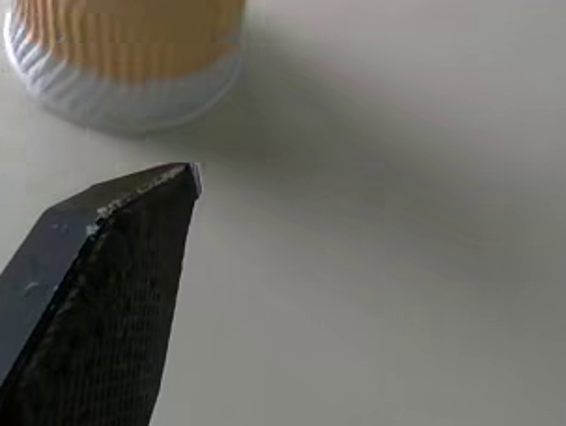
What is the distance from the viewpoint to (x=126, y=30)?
7.95 inches

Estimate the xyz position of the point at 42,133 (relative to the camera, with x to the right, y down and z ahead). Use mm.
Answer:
(-67, -23, 215)

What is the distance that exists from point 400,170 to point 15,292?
0.179 meters

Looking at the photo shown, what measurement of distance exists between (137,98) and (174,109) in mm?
12

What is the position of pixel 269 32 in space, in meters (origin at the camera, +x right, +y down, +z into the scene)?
(-0.004, -0.063, 0.256)

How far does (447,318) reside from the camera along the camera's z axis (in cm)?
21.2

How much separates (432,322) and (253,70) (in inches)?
3.95

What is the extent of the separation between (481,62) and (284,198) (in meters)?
0.106

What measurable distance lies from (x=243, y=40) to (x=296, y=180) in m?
0.057

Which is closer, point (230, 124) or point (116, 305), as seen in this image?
point (116, 305)

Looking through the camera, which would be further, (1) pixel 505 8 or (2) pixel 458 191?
(1) pixel 505 8

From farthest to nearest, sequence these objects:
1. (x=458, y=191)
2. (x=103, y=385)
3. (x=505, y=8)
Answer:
(x=505, y=8)
(x=458, y=191)
(x=103, y=385)

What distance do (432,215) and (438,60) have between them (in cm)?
7.1

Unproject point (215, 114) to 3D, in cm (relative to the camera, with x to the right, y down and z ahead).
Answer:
(-2.0, -3.1, 23.2)

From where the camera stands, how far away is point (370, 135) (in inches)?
9.50

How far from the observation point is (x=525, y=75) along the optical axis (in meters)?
0.276

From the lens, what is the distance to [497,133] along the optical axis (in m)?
0.255

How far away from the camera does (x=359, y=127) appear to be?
24.2cm

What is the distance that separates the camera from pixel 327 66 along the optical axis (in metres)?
0.253

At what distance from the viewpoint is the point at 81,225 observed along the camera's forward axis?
0.253ft

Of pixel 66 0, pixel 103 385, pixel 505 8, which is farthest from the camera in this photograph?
pixel 505 8

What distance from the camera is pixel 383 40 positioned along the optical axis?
26.7 cm

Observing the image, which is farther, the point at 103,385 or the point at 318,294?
the point at 318,294
